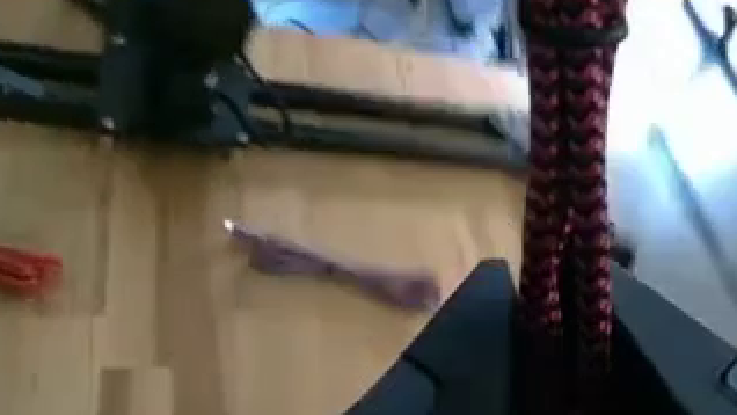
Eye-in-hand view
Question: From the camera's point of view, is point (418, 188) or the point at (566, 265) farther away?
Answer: That would be point (418, 188).

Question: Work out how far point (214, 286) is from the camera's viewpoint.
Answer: It's 60.1 cm away.

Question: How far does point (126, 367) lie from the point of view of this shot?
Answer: Looks like 54.0 cm.

